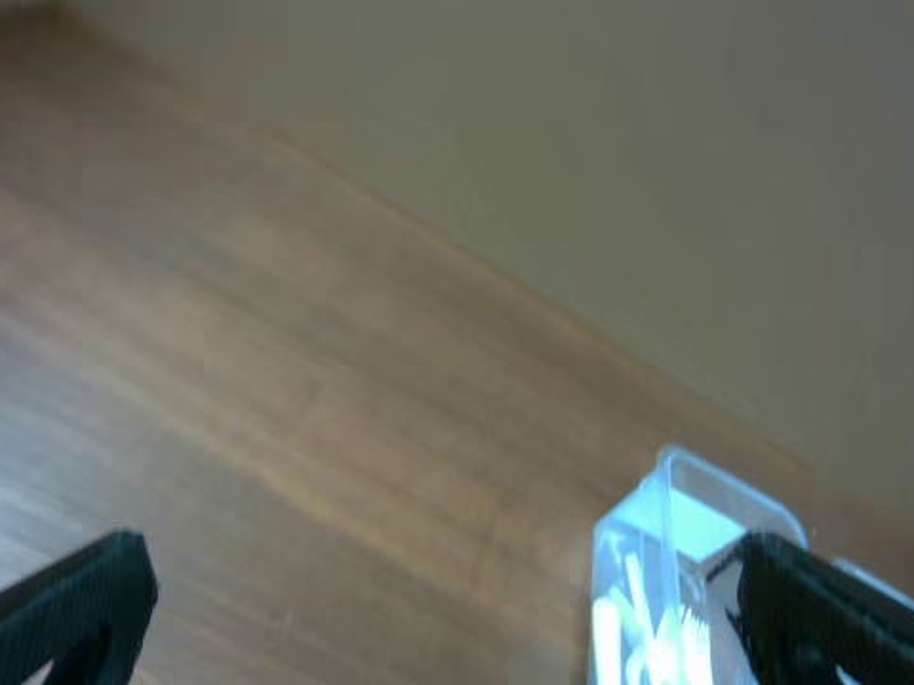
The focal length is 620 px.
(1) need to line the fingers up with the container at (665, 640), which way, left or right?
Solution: right
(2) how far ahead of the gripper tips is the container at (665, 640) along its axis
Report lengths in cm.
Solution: approx. 17.4 centimetres
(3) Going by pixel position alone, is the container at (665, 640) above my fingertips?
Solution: no
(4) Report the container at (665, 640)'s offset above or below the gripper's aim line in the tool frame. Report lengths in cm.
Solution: 23.9 centimetres down
